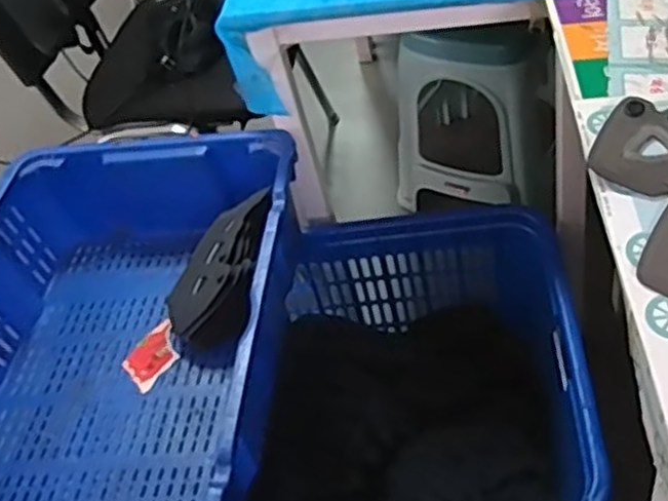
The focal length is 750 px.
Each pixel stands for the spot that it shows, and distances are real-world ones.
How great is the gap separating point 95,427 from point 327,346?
0.396 meters

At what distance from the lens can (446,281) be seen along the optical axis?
128.6cm

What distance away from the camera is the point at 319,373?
126.0cm

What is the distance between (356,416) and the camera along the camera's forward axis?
3.927ft

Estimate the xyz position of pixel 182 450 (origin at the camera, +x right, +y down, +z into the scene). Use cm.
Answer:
(-18.1, 24.3, 101.3)

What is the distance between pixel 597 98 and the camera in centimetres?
72.7

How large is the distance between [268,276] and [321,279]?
364 millimetres

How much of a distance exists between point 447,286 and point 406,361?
0.148m

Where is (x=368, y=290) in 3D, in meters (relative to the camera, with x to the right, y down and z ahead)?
(0.067, 0.064, 1.329)

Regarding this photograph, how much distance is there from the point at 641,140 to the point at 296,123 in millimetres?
576

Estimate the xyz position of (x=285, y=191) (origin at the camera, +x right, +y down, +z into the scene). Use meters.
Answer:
(-0.063, -0.087, 1.071)

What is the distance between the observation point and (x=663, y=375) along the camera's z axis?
0.523 metres

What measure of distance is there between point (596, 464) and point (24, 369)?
2.597ft

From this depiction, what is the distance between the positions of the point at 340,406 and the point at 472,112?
39.11 inches

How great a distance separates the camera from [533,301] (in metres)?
1.227

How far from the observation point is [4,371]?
1149 millimetres

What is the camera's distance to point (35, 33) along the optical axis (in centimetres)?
154.2

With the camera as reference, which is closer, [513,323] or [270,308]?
[270,308]

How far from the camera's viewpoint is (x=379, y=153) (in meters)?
2.105

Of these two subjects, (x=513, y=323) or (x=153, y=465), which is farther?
(x=513, y=323)
